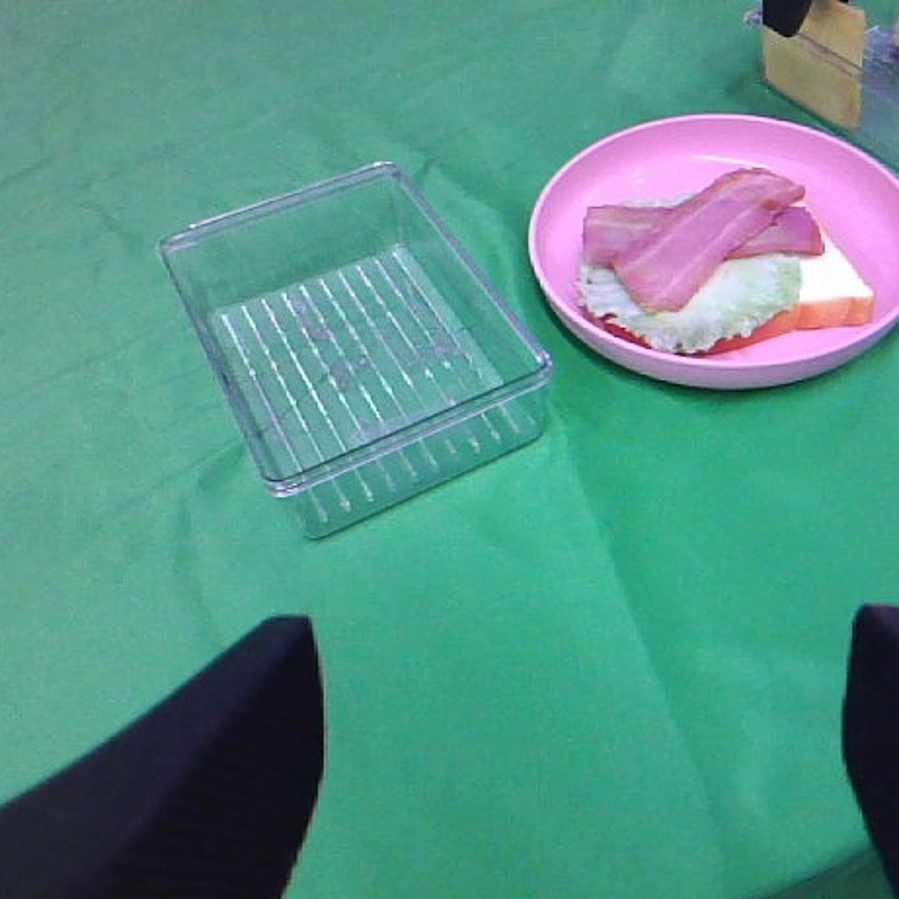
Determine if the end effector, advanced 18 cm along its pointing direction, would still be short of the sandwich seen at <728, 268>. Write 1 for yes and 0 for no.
1
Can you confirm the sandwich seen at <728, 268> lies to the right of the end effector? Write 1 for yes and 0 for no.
1
